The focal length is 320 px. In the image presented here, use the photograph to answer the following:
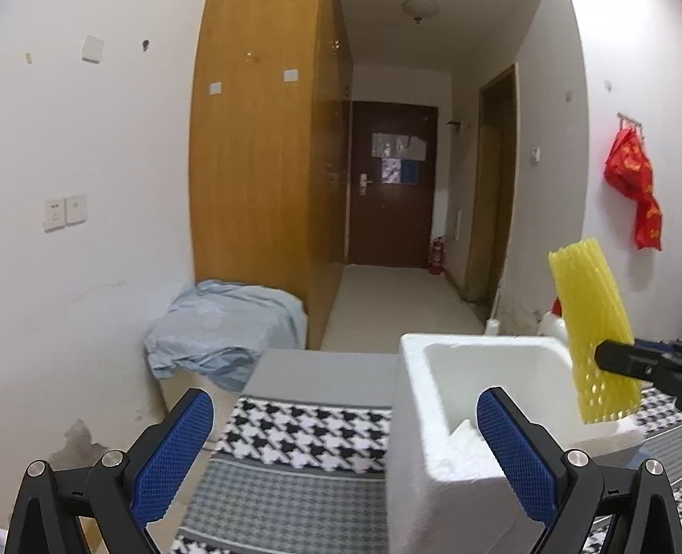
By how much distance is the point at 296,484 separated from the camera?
0.293 meters

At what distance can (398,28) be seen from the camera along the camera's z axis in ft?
7.446

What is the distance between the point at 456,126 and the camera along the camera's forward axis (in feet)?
10.522

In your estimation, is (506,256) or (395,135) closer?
(506,256)

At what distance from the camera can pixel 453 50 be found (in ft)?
8.369

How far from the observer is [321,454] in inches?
13.46

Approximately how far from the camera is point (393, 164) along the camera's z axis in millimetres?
3662

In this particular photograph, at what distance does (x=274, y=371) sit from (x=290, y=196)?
998mm

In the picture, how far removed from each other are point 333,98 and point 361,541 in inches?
89.55

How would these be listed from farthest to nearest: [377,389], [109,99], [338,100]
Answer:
1. [338,100]
2. [109,99]
3. [377,389]

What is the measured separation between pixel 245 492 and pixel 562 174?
71.14 inches

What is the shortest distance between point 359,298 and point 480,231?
4.230ft

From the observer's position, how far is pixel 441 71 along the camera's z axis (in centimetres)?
325.0

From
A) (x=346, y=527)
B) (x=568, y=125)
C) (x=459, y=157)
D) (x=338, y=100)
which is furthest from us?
(x=459, y=157)

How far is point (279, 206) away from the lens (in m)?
1.376

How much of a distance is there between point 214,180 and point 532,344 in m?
1.433

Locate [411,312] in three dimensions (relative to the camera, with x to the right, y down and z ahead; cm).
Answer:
(59.6, 29.5, 264.4)

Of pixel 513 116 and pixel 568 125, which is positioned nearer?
pixel 568 125

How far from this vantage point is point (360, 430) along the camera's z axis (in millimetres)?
383

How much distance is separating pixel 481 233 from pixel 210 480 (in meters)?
2.885

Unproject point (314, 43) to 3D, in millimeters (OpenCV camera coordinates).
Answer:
(-119, -1041, 1143)

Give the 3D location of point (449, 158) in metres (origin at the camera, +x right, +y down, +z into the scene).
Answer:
(1.310, -1.470, 3.573)

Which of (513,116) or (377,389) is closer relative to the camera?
(377,389)
